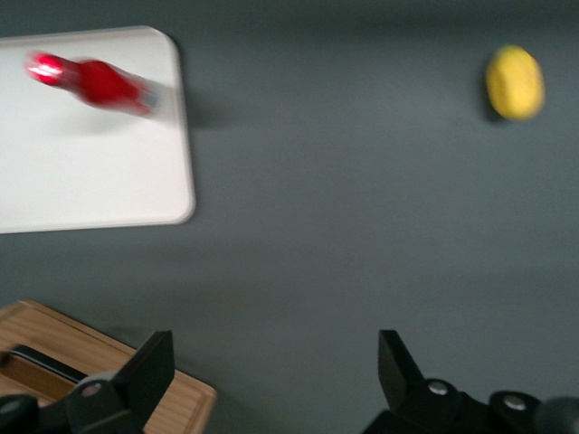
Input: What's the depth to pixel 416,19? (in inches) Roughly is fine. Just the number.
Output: 18
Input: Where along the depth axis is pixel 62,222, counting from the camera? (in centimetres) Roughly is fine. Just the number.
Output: 51
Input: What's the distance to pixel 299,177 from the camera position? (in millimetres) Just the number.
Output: 497
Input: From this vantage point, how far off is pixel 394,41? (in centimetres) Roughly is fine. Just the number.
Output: 46
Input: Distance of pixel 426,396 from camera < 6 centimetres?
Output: No.
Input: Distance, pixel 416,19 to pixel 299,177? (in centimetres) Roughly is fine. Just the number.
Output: 26
